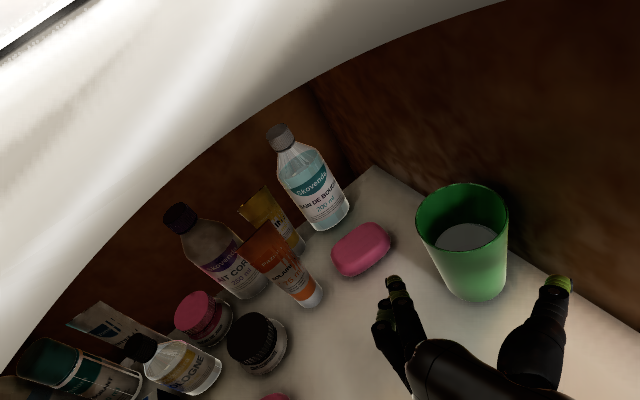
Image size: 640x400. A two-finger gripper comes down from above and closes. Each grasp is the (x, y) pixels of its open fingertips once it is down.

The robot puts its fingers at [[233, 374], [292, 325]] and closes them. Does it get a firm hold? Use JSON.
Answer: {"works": false, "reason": "blocked"}

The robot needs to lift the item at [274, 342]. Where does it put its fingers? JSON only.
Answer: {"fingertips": [[263, 384], [264, 311]]}

